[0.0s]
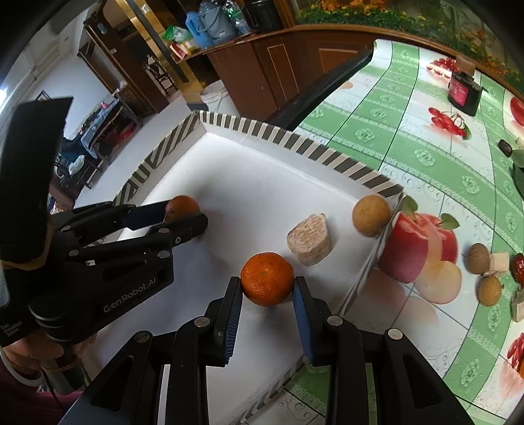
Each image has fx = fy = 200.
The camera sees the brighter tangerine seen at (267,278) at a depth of 11 centimetres.
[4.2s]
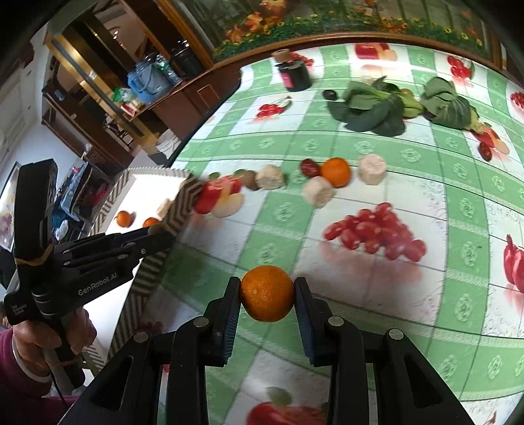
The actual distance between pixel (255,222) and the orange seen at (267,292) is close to 12 centimetres.
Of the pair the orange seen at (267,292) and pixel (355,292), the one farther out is pixel (355,292).
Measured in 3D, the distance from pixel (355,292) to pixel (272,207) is 12 centimetres.
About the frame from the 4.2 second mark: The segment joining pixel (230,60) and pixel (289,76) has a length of 99 centimetres.
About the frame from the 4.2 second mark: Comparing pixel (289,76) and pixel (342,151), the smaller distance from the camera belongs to pixel (342,151).
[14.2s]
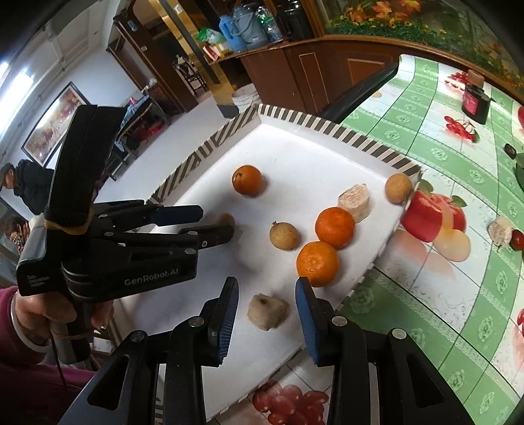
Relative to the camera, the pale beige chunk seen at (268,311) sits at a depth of 14 centimetres.
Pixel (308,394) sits 12 centimetres from the camera.
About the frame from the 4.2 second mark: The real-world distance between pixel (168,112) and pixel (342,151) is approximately 153 centimetres.
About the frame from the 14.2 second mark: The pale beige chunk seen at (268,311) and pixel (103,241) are 12 centimetres apart.
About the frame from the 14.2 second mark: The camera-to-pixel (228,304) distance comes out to 9 centimetres.
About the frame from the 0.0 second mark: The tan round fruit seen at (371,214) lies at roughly 12 centimetres from the camera.
